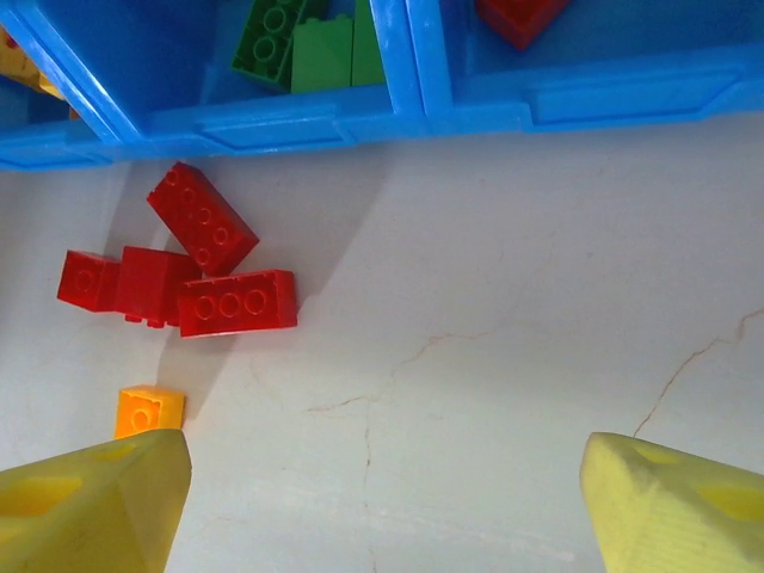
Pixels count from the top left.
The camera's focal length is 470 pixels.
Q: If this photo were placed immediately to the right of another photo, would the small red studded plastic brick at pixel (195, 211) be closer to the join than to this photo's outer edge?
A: yes
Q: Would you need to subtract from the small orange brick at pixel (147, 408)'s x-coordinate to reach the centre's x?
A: no
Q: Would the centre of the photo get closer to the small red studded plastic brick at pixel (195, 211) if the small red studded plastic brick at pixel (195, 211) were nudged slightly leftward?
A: no
